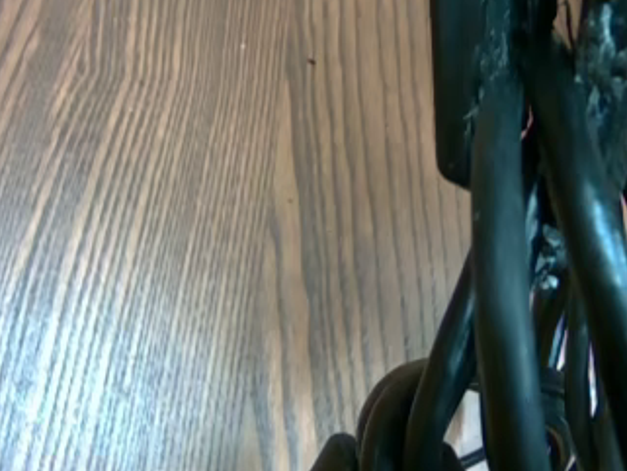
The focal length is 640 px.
In this image, the depth of the spot at (520,299) is roughly 0.07m.
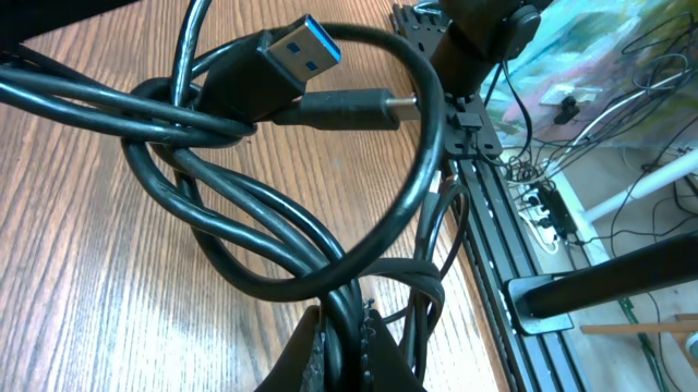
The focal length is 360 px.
In this image, the depth of the spot at (214,333) is roughly 0.25m.
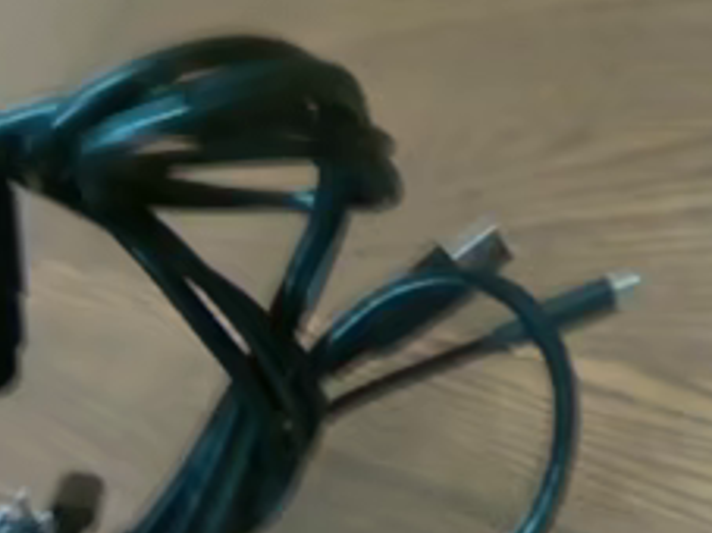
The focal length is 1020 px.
In this image, the depth of the spot at (563,36) is roughly 0.57m.
